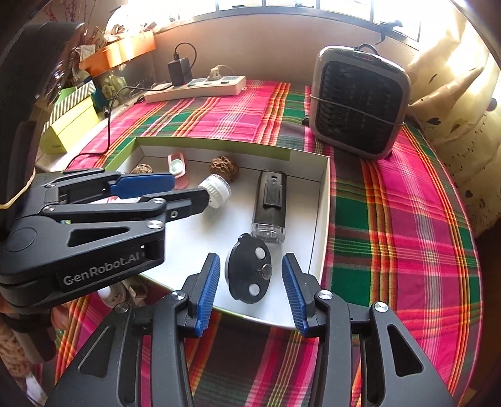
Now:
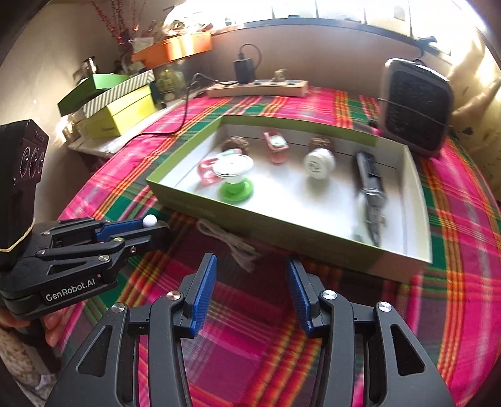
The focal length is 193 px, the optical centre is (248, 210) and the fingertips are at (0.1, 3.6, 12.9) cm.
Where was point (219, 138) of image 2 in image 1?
[137, 159]
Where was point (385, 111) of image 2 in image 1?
[316, 111]
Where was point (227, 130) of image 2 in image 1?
[143, 151]
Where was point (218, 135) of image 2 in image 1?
[134, 157]
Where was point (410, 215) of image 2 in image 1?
[316, 250]
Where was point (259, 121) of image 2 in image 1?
[169, 141]
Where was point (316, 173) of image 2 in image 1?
[210, 202]
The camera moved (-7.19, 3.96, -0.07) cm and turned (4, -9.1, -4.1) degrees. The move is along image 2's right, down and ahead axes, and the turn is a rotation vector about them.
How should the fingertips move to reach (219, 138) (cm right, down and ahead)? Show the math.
In image 1: (137, 159)
Lens distortion: too large to triangulate
Depth ≈ 25.0 cm
Right of the camera ≈ -4.0 cm
Down from the camera ≈ -9.9 cm
From the fingertips = (right, down, depth) − fingertips = (-4.0, -9.9, 25.0) − (0.1, 3.6, 12.9) = (-4.1, -13.5, 12.1) cm
Between the fingers? no
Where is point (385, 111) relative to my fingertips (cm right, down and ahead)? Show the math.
In image 1: (316, 111)
Lens distortion: too large to triangulate
Depth ≈ 19.3 cm
Right of the camera ≈ 19.2 cm
Down from the camera ≈ -13.8 cm
From the fingertips = (right, down, depth) − fingertips = (19.2, -13.8, 19.3) − (0.1, 3.6, 12.9) = (19.1, -17.4, 6.4) cm
Between the fingers? no
